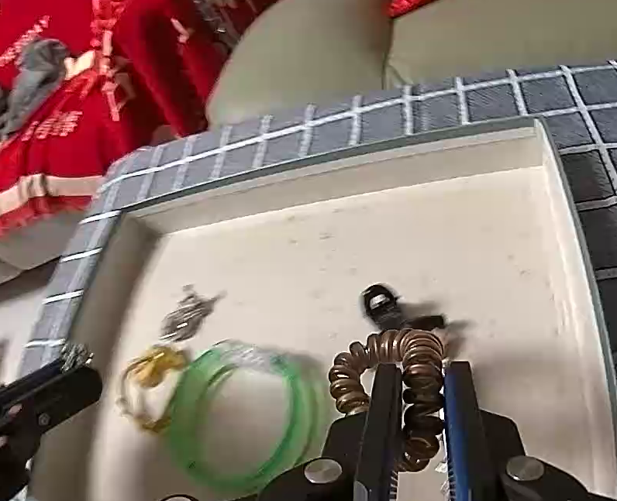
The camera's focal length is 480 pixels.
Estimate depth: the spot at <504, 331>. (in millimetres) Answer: Around 193 mm
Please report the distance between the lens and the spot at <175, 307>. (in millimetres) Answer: Around 292 mm
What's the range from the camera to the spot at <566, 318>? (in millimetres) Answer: Around 184 mm
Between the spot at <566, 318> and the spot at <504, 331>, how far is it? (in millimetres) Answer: Around 28 mm
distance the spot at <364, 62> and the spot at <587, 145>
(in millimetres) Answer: Around 379 mm
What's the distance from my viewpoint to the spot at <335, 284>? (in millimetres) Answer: Around 248 mm
